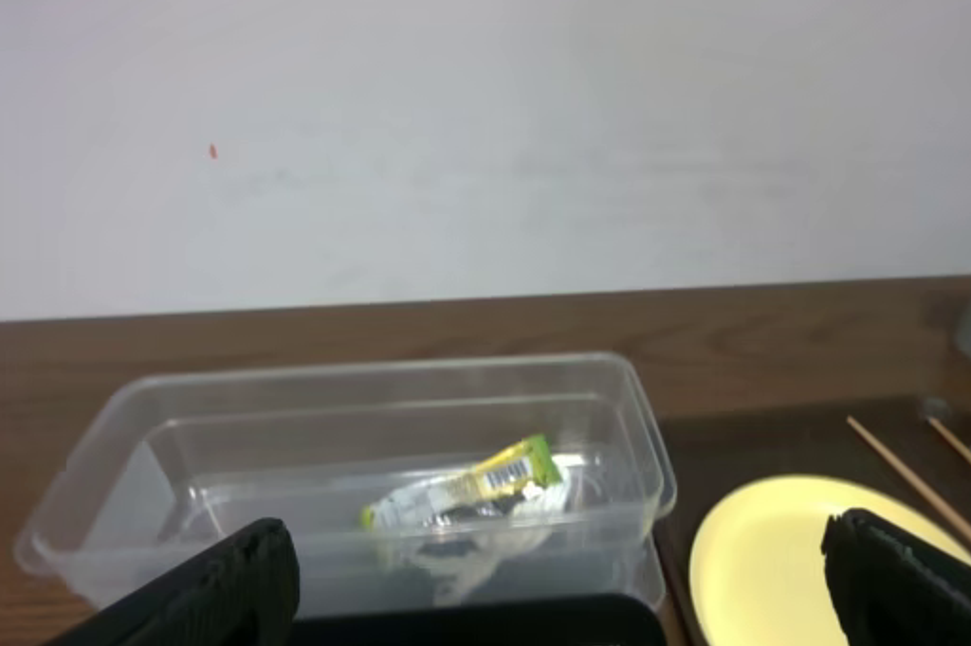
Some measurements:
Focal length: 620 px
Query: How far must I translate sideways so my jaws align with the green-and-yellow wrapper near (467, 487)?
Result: 6 cm to the left
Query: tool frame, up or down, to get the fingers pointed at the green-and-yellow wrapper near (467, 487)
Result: down
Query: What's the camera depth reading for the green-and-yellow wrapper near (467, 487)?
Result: about 39 cm
